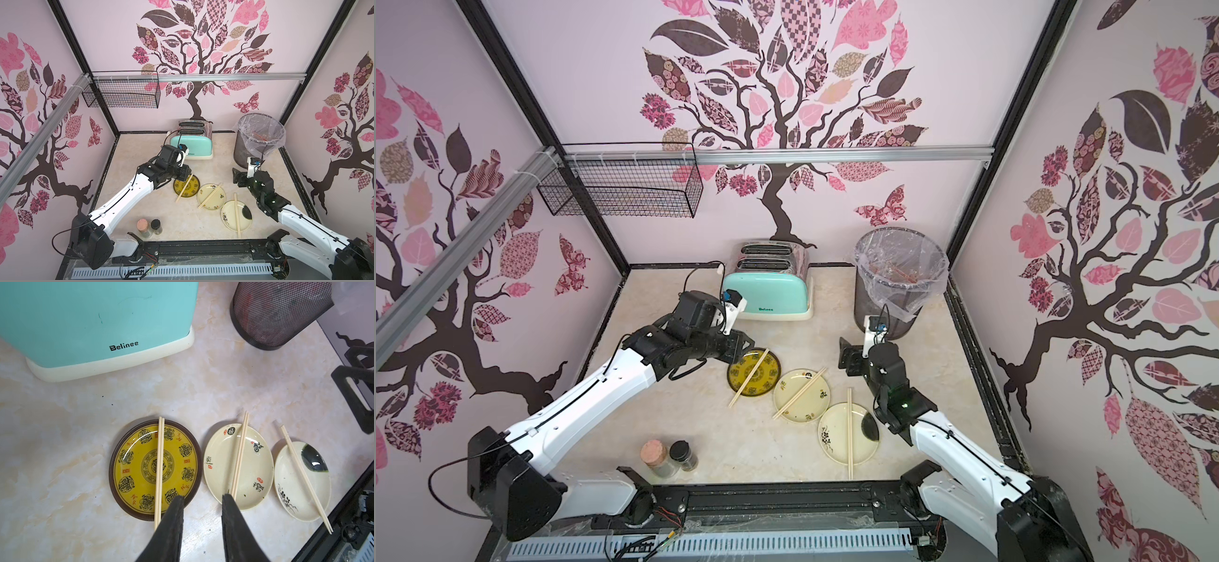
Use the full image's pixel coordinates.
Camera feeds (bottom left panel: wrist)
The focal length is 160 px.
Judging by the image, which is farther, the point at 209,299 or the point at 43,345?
the point at 209,299

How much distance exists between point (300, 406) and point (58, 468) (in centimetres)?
51.4

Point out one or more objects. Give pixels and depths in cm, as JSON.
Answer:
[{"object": "beige marbled worktop", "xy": [48, 427], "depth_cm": 26.8}]

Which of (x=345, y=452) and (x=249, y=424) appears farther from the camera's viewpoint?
(x=345, y=452)

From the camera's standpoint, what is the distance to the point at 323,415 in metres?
0.389

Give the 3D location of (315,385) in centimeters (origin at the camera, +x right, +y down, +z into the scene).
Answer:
(36.2, -9.5, 40.5)

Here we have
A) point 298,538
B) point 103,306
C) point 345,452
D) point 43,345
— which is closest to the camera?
point 103,306

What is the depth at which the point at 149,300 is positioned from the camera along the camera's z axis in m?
0.203

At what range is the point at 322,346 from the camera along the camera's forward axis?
44.6 cm

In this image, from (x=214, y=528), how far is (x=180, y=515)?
0.798ft

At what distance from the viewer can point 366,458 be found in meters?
0.391

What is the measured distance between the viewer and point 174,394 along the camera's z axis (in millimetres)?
320

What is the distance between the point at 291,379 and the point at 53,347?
485 mm

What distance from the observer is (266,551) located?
292 mm

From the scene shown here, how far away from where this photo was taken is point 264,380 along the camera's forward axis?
0.373 meters

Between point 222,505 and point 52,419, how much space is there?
0.297m

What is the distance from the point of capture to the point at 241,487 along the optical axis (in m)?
0.304

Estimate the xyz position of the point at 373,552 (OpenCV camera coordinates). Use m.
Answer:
(0.411, 0.271, 0.318)
